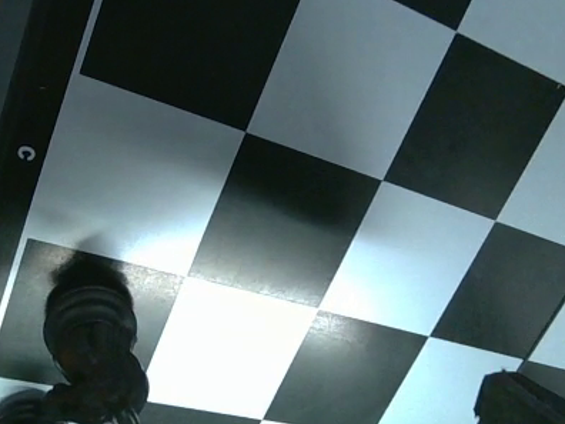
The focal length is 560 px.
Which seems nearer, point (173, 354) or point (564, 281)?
point (173, 354)

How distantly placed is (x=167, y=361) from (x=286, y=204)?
42mm

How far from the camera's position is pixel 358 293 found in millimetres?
127

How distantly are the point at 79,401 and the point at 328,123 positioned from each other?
66 millimetres

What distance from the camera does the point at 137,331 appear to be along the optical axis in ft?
0.370

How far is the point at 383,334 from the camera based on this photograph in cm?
13.4

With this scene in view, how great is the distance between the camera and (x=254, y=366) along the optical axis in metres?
0.126

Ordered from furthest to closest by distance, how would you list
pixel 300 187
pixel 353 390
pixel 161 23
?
1. pixel 353 390
2. pixel 300 187
3. pixel 161 23

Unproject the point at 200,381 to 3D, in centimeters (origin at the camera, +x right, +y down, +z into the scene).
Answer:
(-1.8, 3.8, 12.3)

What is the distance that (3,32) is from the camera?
84 mm

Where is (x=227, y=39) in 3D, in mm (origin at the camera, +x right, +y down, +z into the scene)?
(-10, -30, 96)

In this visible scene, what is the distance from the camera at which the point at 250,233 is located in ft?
0.369

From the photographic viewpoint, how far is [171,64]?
9.5 centimetres

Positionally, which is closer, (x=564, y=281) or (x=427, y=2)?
(x=427, y=2)

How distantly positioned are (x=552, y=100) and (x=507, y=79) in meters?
0.013

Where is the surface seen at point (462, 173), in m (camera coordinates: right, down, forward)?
(0.038, -0.008, 0.123)

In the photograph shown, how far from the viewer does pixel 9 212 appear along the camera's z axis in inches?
3.73

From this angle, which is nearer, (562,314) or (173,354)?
(173,354)

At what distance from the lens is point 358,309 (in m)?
0.129

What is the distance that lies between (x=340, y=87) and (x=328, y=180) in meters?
0.018

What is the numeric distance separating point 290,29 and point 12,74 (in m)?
0.048

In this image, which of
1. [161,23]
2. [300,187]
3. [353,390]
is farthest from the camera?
[353,390]

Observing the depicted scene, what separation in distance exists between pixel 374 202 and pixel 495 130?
29mm
